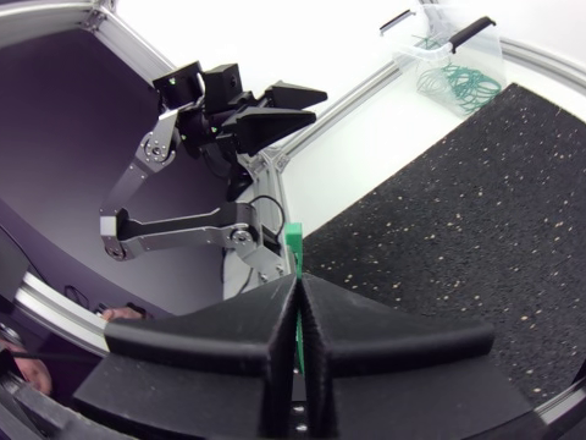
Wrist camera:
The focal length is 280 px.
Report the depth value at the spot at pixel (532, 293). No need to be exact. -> Around 23 centimetres.
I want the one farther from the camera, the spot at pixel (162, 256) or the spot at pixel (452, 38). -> The spot at pixel (162, 256) is further away.
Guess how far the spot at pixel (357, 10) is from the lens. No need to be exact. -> Around 59 centimetres.
